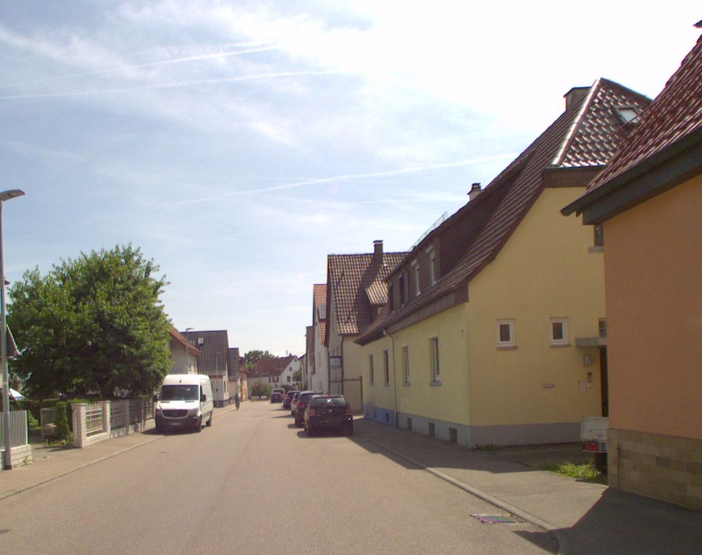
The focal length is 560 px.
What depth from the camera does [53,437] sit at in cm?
1844

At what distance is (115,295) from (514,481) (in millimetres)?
20444

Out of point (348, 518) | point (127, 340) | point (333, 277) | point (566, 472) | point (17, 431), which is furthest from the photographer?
point (333, 277)

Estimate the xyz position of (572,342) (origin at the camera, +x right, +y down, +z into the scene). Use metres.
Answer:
(5.01, 1.61, 14.24)

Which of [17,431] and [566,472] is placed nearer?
[566,472]

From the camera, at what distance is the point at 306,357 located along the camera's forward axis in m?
73.4

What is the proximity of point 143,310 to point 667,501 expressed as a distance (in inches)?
811

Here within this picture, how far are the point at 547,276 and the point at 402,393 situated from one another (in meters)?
7.70

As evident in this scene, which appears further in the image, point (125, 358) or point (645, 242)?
point (125, 358)

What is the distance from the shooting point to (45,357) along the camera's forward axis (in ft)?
69.6

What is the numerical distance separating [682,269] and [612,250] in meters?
1.37

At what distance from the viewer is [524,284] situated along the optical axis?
14.4 m

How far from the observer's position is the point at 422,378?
17.8m

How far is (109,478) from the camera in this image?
9.92 m

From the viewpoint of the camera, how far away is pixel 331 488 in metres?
8.51

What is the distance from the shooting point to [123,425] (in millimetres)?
21801

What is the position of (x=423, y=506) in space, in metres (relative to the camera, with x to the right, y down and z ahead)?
(0.93, 2.92, 7.17)

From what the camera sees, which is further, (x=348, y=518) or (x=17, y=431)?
(x=17, y=431)

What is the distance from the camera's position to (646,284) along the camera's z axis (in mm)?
7645

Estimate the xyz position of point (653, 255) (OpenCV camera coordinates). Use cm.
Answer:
(348, -17, 759)

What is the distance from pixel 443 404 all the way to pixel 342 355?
836 inches

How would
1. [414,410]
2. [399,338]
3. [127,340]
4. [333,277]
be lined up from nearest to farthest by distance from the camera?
[414,410] < [399,338] < [127,340] < [333,277]

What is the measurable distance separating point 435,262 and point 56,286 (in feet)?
53.5
